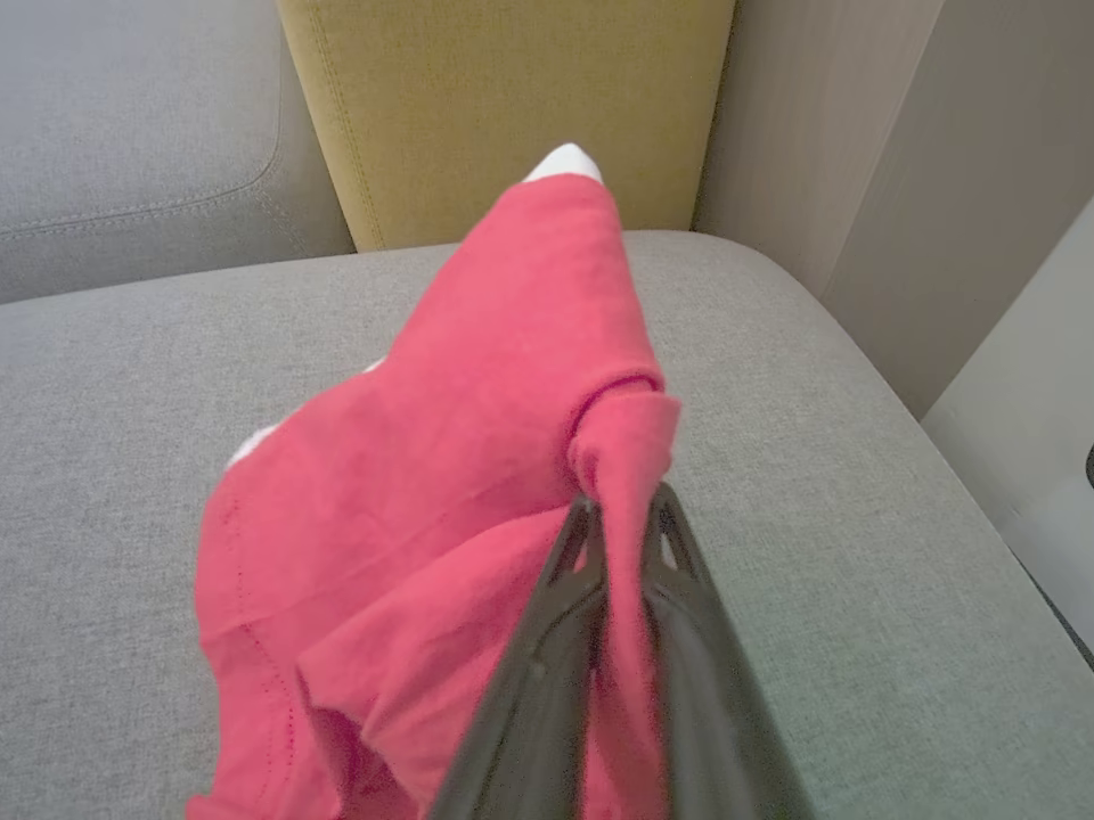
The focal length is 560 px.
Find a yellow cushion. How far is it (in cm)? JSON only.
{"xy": [452, 83], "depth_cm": 36.4}
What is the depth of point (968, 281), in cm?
47.8
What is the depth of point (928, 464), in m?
0.28
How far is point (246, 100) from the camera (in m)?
0.49
